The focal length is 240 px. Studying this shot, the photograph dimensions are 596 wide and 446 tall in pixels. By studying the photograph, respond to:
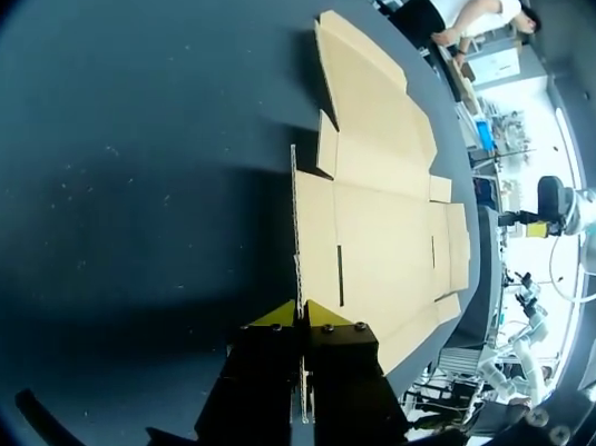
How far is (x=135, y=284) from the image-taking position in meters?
0.085

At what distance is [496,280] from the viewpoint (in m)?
1.000

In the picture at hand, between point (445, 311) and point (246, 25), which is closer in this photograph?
point (246, 25)

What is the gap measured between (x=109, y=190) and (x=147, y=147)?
0.028 meters

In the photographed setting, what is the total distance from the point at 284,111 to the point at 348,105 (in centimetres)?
7.5

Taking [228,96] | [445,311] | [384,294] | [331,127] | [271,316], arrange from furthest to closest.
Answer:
1. [445,311]
2. [384,294]
3. [331,127]
4. [228,96]
5. [271,316]

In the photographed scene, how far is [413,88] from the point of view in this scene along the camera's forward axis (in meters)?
0.337

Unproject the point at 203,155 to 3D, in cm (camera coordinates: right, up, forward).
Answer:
(-4.9, 3.5, 11.1)

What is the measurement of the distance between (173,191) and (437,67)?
1601mm

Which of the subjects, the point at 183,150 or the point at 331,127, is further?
the point at 331,127

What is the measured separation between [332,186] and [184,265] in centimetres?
10.9

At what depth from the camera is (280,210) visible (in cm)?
13.8

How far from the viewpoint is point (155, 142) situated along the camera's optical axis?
0.095 metres

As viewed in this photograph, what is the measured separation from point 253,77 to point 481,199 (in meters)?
4.236

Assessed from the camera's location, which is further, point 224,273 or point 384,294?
point 384,294

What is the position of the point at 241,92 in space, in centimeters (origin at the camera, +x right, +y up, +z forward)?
(-3.6, 8.1, 12.7)

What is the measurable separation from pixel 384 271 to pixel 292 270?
98 millimetres

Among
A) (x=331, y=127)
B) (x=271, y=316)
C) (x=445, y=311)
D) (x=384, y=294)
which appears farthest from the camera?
(x=445, y=311)

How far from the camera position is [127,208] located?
8.6 centimetres

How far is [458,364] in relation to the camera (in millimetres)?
1293

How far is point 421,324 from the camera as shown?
0.230m

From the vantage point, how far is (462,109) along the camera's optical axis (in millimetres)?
1029

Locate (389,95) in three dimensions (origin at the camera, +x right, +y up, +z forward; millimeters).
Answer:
(116, 163, 251)
